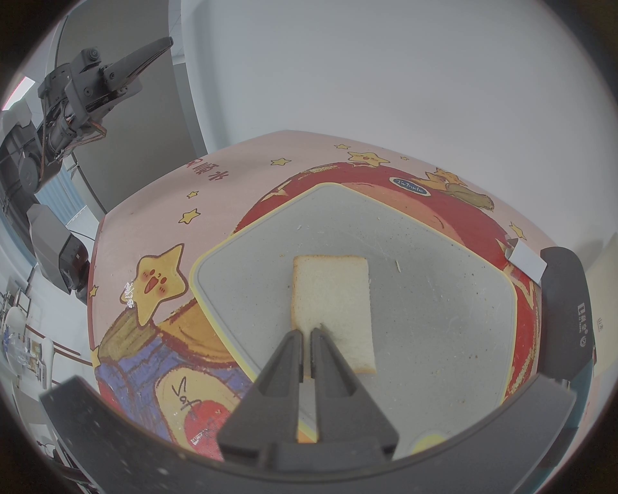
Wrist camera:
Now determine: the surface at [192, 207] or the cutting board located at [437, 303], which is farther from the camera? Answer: the surface at [192, 207]
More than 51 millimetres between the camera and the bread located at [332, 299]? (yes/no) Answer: yes
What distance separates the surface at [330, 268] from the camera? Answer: 111 millimetres
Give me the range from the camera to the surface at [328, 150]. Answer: 328 millimetres
